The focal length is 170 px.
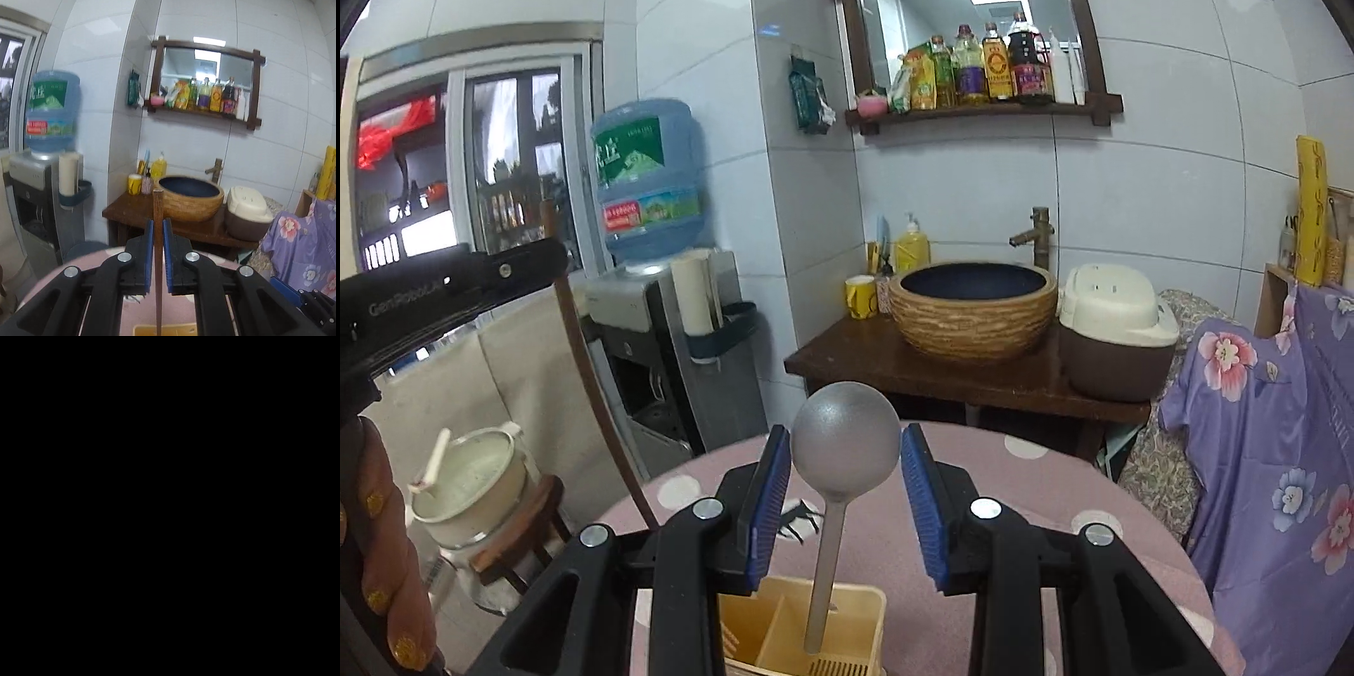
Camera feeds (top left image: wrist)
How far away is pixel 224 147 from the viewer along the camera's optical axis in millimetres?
1092

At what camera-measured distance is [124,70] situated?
0.756 meters

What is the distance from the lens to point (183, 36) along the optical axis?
0.972 m

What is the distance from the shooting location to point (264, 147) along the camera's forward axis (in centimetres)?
103.7

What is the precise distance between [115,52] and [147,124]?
0.547 m

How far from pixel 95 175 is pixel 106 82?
481 mm

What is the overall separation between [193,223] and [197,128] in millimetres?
610

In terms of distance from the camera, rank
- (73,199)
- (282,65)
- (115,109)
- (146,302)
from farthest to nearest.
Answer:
(282,65) > (115,109) > (73,199) > (146,302)

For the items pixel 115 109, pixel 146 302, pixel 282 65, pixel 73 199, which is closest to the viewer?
pixel 146 302

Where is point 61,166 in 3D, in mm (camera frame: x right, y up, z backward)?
(-435, 13, -615)

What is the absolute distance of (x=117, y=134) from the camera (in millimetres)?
851

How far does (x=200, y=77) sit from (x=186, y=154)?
1.740 feet

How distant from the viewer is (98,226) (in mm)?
909

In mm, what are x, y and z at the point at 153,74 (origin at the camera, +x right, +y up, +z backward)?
(-91, 639, -1049)

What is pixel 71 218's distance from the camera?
0.795m

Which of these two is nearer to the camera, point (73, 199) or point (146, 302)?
point (146, 302)

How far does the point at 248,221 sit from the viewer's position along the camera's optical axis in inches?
25.54

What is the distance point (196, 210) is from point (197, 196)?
0.288 metres

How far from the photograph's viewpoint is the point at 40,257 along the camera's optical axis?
2.279 ft

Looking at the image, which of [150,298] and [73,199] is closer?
[150,298]

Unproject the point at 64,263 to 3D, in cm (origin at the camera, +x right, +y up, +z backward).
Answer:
(-56.0, -50.8, -70.9)

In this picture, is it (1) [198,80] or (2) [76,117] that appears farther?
(1) [198,80]

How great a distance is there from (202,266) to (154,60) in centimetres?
125.7
